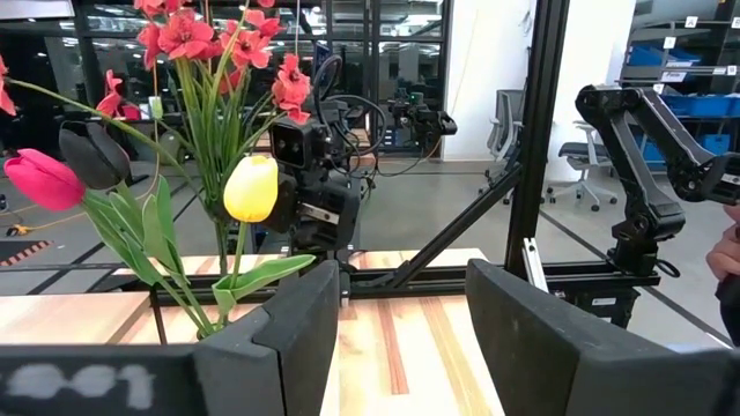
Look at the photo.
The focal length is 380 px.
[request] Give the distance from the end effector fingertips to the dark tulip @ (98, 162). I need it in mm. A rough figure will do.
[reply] Something like 258 mm.
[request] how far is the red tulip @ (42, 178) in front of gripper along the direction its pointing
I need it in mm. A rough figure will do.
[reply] 148 mm ahead.
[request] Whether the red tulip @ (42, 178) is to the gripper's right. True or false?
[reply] False.
